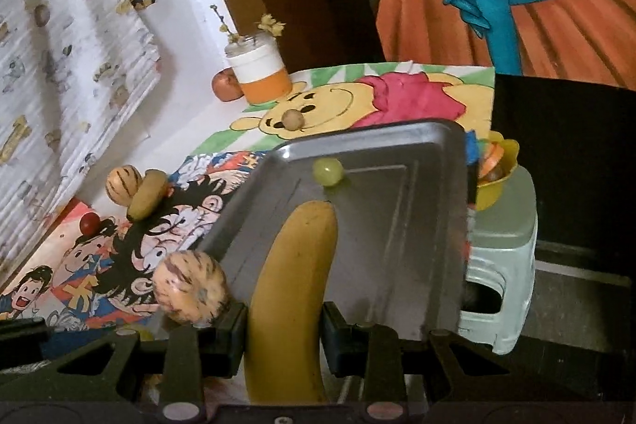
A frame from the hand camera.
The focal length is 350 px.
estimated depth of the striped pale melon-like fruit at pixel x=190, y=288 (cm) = 21
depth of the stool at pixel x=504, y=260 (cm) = 53
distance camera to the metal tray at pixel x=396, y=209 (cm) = 25
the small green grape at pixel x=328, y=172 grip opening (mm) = 26
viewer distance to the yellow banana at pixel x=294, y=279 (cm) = 14
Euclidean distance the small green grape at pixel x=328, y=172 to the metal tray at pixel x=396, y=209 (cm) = 7
